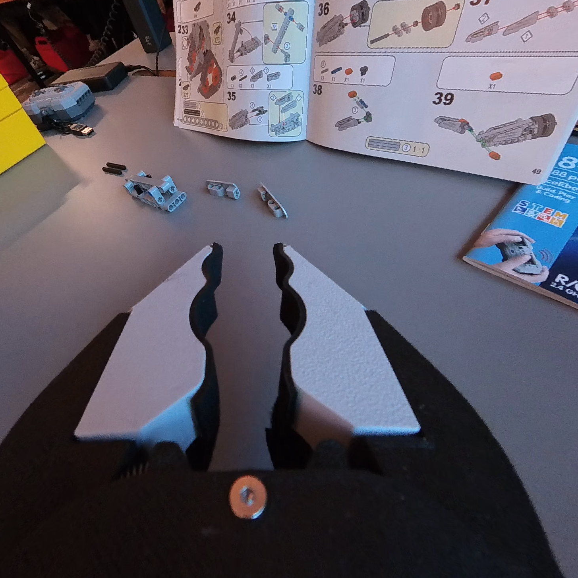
I need to know which is nearer the camera, point (300,169) or point (16,49). Format: JSON
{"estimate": "point (300,169)"}
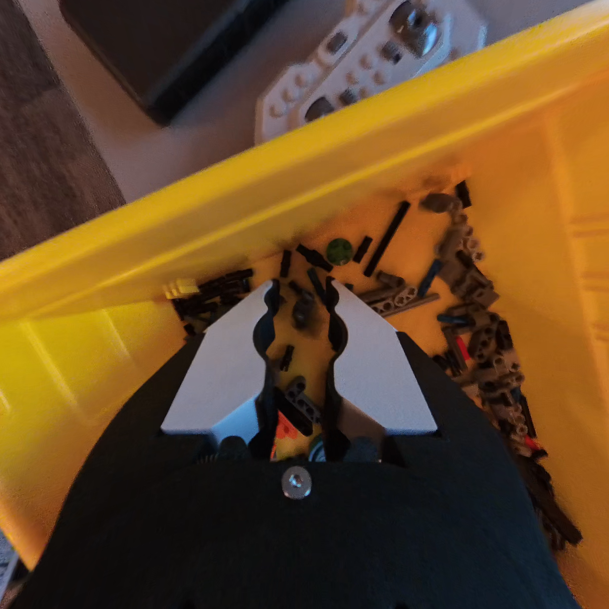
I need to know which is nearer the camera, point (207,80) or point (597,308). Format: JSON
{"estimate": "point (597,308)"}
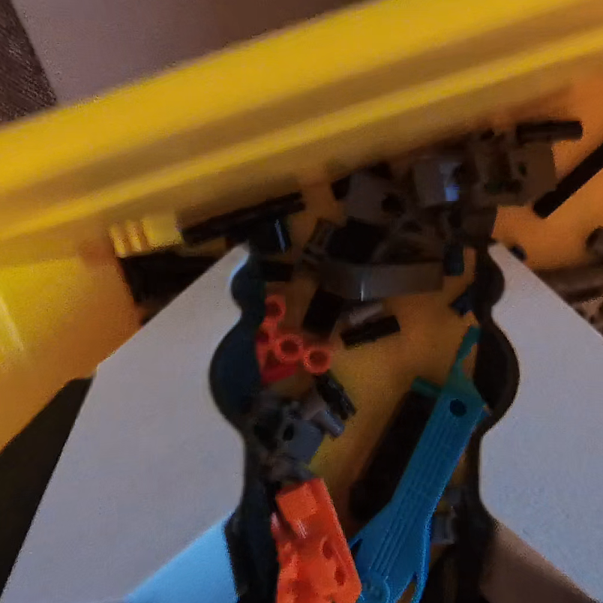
I need to know which is nearer the camera, point (175,457) or point (357,291). Format: JSON
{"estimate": "point (175,457)"}
